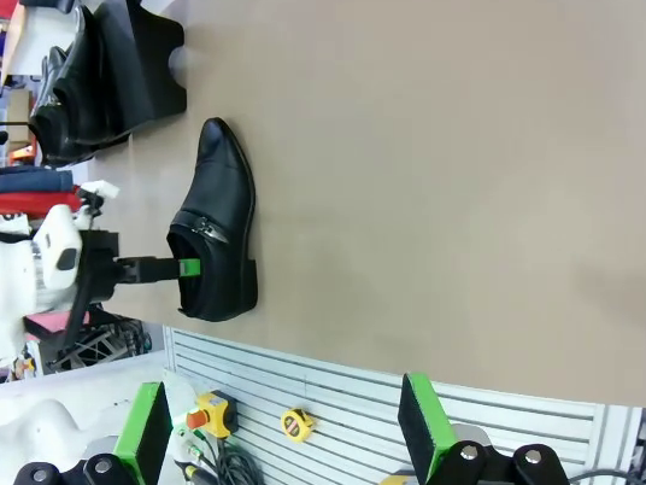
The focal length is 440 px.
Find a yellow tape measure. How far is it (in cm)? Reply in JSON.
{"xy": [297, 422], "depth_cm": 73.9}
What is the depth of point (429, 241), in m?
0.39
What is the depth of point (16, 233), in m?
1.62
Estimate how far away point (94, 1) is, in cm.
274.2
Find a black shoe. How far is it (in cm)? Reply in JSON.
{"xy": [211, 223], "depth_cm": 54.7}
